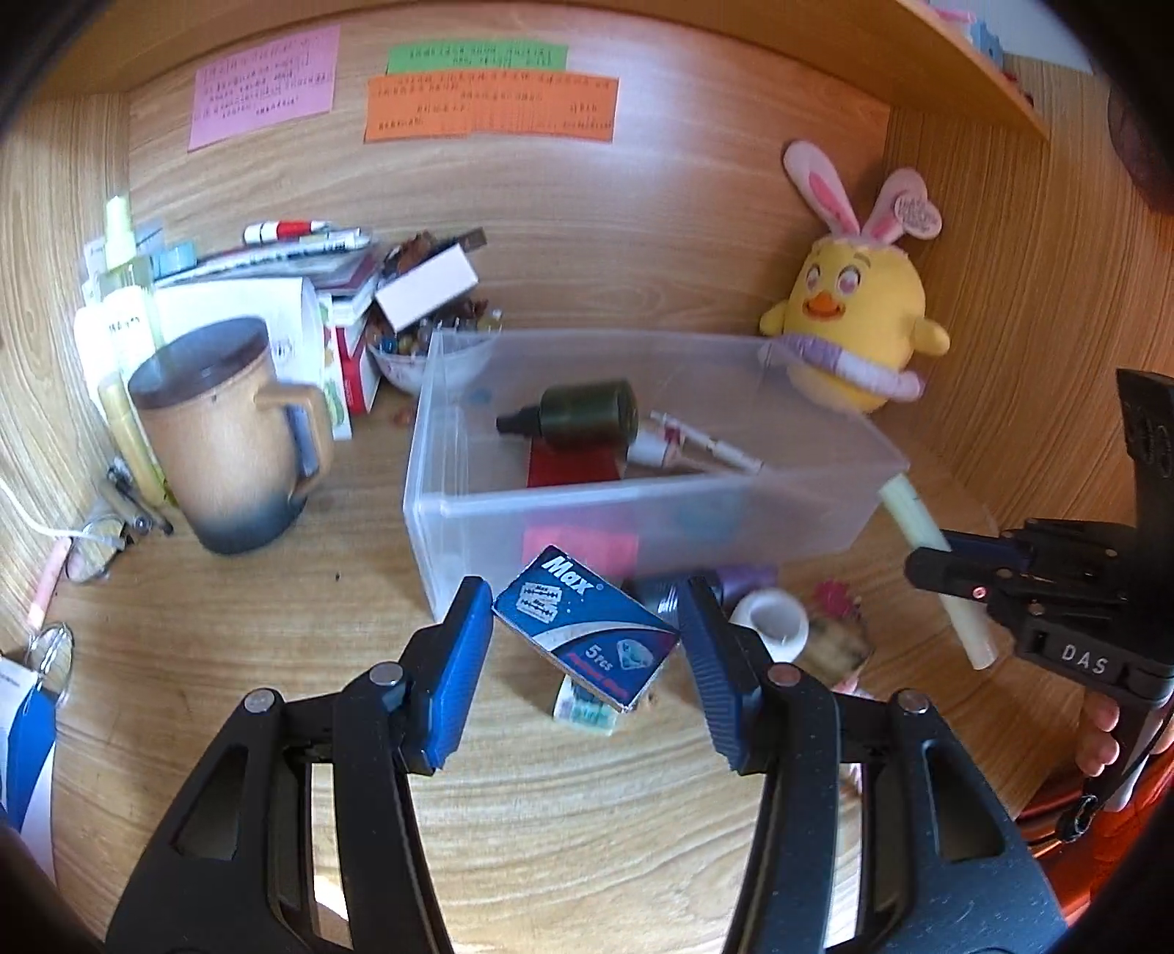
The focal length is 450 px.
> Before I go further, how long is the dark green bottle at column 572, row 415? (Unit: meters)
Roughly 0.095 m.
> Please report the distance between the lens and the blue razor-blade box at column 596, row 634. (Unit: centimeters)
The blue razor-blade box at column 596, row 634 sits about 11.3 cm away.
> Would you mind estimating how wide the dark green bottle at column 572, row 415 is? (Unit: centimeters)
It measures about 3.9 cm.
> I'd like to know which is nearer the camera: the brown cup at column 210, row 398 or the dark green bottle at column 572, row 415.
The brown cup sits closer.
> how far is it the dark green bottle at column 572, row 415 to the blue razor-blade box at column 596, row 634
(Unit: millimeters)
About 180 mm.
